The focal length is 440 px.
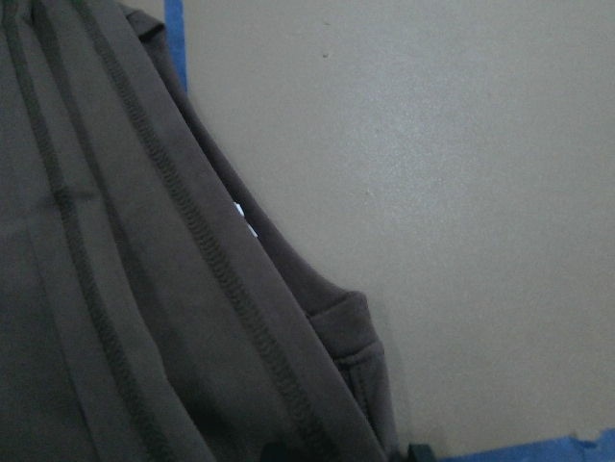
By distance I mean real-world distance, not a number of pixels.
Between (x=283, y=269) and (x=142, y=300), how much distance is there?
5.6 cm

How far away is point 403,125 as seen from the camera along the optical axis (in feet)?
0.668

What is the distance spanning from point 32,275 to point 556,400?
0.203 meters

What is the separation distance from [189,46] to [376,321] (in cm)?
16.5

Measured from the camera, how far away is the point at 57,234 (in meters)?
0.180

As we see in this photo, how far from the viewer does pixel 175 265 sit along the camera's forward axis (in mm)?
175

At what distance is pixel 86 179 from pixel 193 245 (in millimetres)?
59

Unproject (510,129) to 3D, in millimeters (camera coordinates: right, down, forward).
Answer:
(91, -45, 200)

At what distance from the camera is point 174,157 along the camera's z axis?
192mm

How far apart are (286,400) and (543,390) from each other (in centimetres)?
9.1

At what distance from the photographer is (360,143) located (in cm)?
20.1

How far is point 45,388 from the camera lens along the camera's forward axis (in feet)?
0.532

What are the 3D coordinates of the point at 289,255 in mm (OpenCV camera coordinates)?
(-8, 11, 180)

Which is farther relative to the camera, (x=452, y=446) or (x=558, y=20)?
(x=558, y=20)

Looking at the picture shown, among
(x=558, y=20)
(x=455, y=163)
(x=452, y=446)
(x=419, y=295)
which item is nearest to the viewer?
(x=452, y=446)

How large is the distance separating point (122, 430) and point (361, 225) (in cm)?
11.6

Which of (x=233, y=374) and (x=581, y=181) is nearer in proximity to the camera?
(x=233, y=374)

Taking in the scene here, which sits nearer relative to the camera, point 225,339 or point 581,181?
point 225,339

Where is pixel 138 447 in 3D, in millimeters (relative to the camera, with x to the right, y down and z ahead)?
(-57, 73, 148)

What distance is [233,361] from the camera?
159mm

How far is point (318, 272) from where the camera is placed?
0.583 ft

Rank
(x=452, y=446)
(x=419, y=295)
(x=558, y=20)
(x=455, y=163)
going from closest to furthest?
(x=452, y=446)
(x=419, y=295)
(x=455, y=163)
(x=558, y=20)

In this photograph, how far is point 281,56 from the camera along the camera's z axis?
0.222 meters
